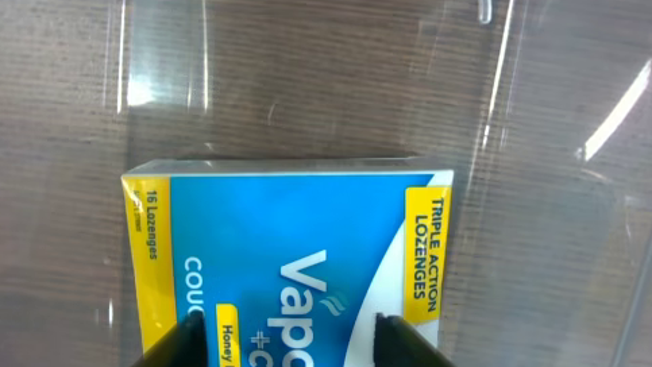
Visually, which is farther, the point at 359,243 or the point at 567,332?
the point at 567,332

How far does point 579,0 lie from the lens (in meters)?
0.130

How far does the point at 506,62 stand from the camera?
5.25 inches

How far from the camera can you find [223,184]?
9.7 centimetres

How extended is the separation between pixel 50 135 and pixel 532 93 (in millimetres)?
151

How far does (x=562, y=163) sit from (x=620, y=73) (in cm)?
3.1

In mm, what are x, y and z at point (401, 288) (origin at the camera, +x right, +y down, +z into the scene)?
(17, 24, 104)

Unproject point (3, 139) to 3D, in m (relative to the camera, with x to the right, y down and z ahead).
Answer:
(-0.103, -0.014, 0.133)

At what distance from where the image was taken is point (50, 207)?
0.138m

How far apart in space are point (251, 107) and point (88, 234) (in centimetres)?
6.9

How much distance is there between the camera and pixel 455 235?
14.5 centimetres

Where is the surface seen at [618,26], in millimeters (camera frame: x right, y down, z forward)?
(87, -47, 132)

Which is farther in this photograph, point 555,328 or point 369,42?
point 555,328

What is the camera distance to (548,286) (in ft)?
0.491

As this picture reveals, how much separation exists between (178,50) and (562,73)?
4.57 inches

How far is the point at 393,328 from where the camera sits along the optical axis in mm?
83

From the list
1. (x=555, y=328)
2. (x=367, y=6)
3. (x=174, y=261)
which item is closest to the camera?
(x=174, y=261)

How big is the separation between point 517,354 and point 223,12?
14.8 centimetres

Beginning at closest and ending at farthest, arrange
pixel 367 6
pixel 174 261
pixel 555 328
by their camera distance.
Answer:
pixel 174 261 < pixel 367 6 < pixel 555 328

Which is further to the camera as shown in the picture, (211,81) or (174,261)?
(211,81)

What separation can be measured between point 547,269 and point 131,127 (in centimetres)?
14.2

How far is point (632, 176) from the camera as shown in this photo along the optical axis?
0.142 meters

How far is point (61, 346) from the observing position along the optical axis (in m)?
0.149
